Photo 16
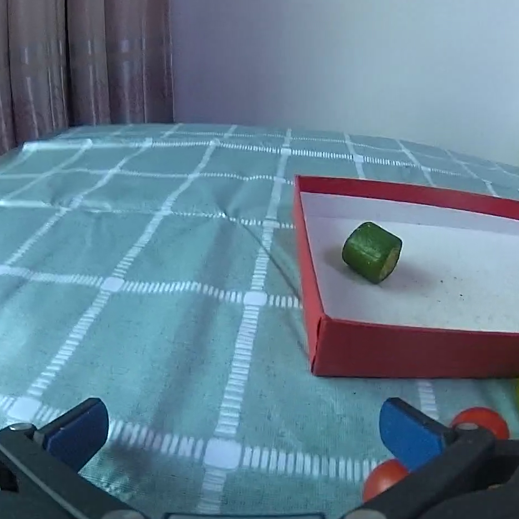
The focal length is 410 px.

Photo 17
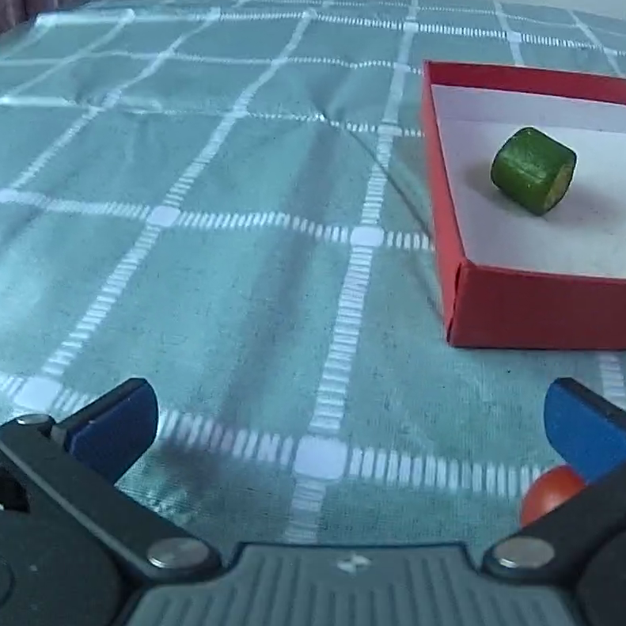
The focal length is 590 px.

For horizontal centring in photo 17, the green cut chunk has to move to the left.
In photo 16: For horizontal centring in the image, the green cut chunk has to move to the left.
